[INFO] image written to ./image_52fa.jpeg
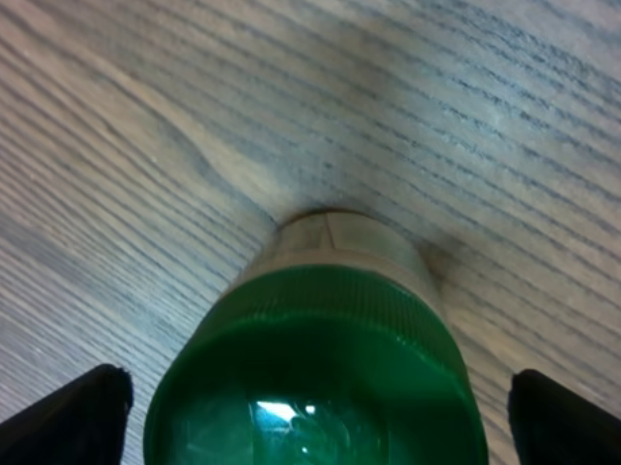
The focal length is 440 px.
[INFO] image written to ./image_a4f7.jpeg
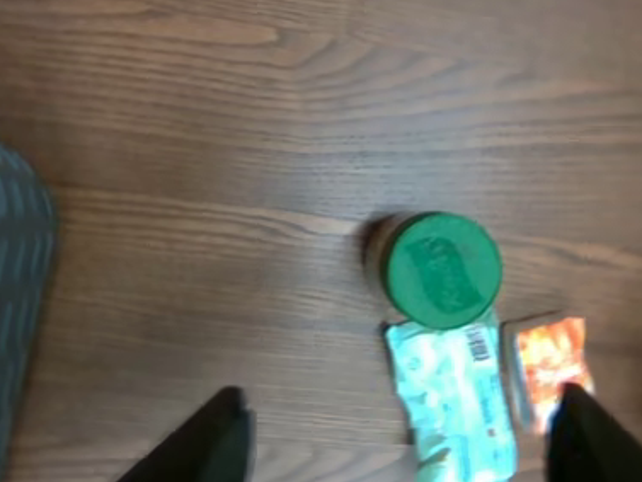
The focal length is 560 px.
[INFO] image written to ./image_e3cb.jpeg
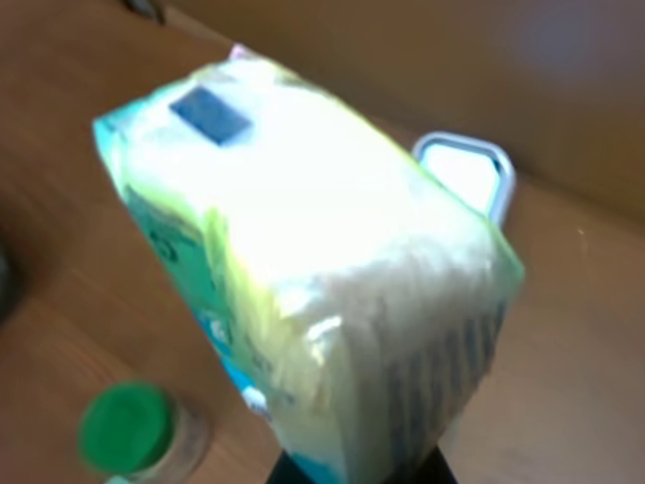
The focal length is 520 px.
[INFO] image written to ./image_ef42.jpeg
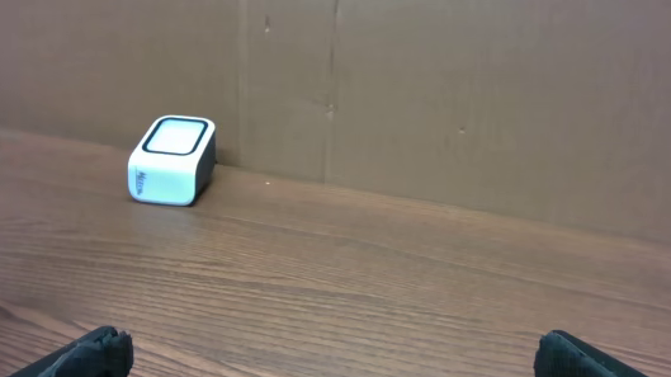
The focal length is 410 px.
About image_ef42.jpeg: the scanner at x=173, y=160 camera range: 21.2 in
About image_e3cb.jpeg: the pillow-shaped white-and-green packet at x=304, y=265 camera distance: 2.6 in
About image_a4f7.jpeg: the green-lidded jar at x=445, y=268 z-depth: 12.0 in
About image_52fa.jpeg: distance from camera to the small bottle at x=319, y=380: 3.1 in
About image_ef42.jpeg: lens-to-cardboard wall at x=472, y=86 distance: 22.1 in
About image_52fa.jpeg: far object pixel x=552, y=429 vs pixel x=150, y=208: pixel x=150, y=208
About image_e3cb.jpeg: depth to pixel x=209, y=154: 3.1 in
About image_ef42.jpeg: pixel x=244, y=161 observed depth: 27.3 in
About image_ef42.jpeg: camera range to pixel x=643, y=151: 21.2 in
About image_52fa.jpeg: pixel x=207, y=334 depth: 3.3 in
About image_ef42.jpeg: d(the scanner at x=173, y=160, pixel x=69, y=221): 5.5 in
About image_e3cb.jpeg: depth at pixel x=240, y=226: 2.8 in
